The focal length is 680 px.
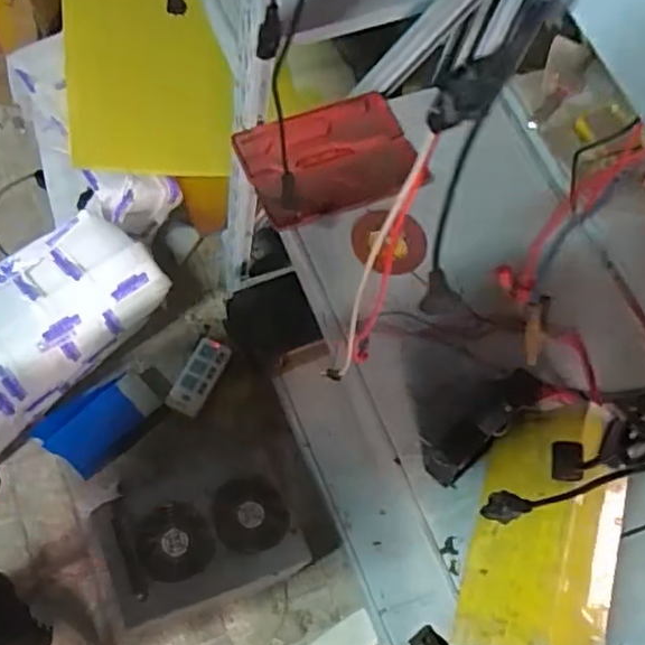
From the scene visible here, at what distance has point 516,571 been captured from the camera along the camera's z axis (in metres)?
0.705

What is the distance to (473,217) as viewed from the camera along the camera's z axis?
1015 mm

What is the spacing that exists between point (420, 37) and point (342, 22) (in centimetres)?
11.7

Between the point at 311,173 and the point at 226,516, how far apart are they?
0.521m

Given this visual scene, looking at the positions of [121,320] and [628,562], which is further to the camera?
[121,320]

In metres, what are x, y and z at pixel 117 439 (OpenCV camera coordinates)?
(-0.442, 0.252, 1.375)

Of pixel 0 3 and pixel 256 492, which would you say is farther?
pixel 0 3

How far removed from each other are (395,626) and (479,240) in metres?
0.650

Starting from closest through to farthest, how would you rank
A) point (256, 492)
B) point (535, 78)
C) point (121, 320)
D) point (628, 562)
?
point (628, 562) < point (256, 492) < point (535, 78) < point (121, 320)

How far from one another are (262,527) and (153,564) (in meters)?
0.173

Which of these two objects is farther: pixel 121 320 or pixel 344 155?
pixel 121 320

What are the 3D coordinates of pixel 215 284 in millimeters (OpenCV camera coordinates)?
(-268, -80, 1628)

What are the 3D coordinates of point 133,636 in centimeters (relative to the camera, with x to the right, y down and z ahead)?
(-38.2, 63.4, 126.0)

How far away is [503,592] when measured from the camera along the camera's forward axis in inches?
27.69

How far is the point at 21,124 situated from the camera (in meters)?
1.708

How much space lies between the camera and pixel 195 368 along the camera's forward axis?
1.485 metres

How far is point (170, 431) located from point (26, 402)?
315 mm

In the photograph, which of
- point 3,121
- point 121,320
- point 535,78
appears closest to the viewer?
point 535,78

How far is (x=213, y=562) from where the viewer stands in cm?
97.3

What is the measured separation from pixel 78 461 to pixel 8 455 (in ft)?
0.505

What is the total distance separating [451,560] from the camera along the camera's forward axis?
2.658 feet

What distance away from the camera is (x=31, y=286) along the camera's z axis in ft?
4.222

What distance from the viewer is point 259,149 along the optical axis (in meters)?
1.022
